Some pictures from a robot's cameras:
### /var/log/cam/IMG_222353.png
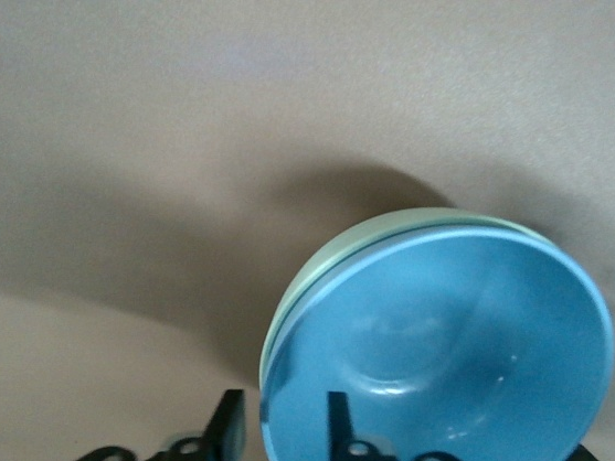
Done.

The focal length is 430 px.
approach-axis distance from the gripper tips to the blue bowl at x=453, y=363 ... 42 millimetres.
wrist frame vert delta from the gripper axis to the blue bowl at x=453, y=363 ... Up by 14 millimetres.
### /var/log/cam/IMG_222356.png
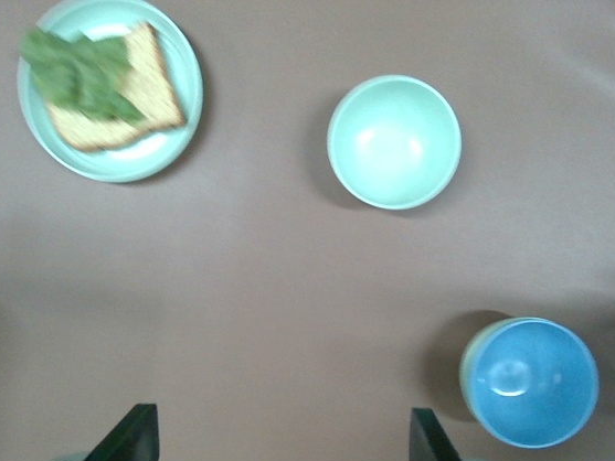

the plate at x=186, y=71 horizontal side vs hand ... Left.
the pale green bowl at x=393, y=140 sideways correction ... Right by 101 millimetres.
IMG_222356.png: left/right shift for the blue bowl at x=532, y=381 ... Right by 263 millimetres.
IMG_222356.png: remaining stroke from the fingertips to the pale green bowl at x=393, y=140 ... 329 millimetres.
